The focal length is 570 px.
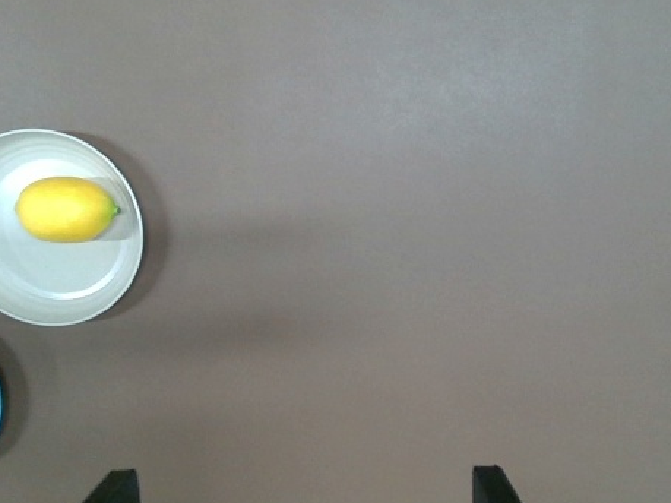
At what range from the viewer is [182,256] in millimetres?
596

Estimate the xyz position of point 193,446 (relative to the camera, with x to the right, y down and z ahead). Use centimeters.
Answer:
(-16.1, 22.2, 63.6)

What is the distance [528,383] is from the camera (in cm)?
61.2

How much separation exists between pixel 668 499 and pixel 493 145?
0.459 metres

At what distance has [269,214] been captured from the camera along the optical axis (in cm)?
58.6

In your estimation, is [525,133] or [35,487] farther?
[35,487]

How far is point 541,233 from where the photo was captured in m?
0.582

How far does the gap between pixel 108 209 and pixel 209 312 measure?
147 mm

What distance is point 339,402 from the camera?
0.621 meters

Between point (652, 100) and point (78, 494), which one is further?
point (78, 494)

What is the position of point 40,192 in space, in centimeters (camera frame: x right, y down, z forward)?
(-26.9, -5.4, 51.9)

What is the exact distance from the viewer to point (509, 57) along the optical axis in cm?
55.2

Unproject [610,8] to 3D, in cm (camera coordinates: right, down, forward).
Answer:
(26.3, -23.3, 54.1)

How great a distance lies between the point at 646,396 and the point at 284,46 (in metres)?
0.537

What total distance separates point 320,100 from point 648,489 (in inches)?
22.40

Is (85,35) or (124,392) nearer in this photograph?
(85,35)

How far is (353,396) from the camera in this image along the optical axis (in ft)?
2.033

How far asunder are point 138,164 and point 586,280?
0.480 metres

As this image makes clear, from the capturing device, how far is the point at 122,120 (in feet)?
1.879

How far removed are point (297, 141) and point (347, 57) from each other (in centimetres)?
9.4

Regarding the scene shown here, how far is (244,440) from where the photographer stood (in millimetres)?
632
